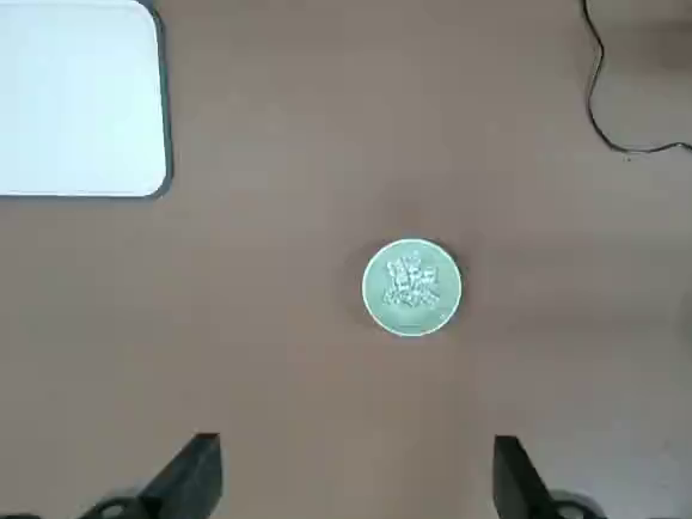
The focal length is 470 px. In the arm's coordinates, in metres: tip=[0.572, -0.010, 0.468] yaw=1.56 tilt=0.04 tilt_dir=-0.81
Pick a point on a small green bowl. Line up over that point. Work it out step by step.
Small green bowl: at (411, 288)
Spot straight below the gripper: (394, 278)
Gap right in the image ≈ 0.023 m
Gap up in the image ≈ -0.013 m
Image right, in the arm's axes = (cos(yaw), sin(yaw)) = (cos(1.56), sin(1.56)) = (0.011, 1.000)
Image up, in the arm's axes = (-sin(yaw), cos(yaw)) = (-1.000, 0.011)
Move = gap right × image right + gap up × image up = 0.023 × (0.011, 1.000) + (-0.013) × (-1.000, 0.011) = (0.013, 0.023) m
Target = tip + move = (0.572, -0.010) + (0.013, 0.023) = (0.585, 0.013) m
Distance to move = √(0.013² + 0.023²) = 0.026 m
Lined up already (within 0.02 m)? 0.026 ≥ 0.02, so no
